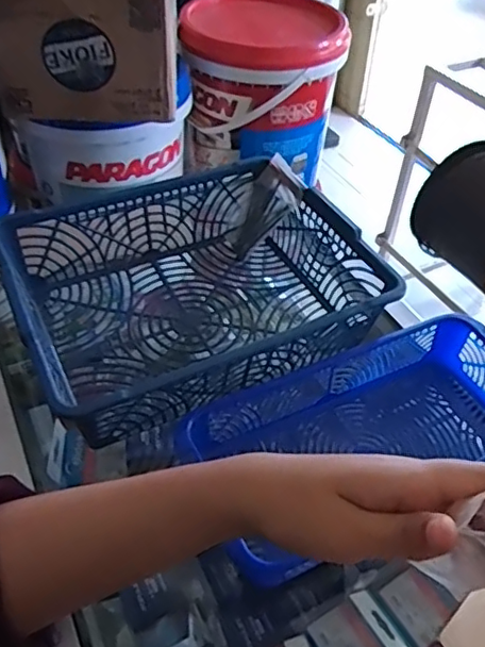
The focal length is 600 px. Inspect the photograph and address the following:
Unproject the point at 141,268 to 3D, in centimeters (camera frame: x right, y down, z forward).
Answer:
(-10.3, -5.7, 61.6)

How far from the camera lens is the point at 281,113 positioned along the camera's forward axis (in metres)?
1.099

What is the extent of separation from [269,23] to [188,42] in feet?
0.532

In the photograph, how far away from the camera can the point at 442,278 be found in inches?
98.53

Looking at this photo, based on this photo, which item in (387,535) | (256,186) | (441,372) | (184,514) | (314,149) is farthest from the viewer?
(314,149)

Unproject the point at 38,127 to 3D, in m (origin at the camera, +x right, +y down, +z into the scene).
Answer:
(-0.310, -0.299, 0.903)

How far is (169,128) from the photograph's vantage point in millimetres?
981

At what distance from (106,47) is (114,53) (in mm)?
12

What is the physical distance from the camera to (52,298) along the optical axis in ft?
1.869

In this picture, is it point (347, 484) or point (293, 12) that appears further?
point (293, 12)

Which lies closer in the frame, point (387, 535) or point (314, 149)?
point (387, 535)

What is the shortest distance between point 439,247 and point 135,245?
1195 millimetres

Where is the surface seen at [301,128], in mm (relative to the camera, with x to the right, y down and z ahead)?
(116, -385, 1170)

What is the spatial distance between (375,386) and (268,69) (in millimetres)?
756

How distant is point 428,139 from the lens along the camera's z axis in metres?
1.708

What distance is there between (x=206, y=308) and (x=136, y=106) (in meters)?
0.430

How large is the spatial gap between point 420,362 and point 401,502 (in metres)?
0.281

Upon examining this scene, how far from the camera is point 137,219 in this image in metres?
0.584

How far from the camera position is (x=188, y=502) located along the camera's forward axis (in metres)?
0.300

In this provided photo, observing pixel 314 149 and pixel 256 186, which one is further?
pixel 314 149

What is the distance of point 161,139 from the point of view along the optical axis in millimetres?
984

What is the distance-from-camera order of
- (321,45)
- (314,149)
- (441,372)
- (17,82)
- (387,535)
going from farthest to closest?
(314,149), (321,45), (17,82), (441,372), (387,535)

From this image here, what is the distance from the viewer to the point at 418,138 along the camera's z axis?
5.623 feet
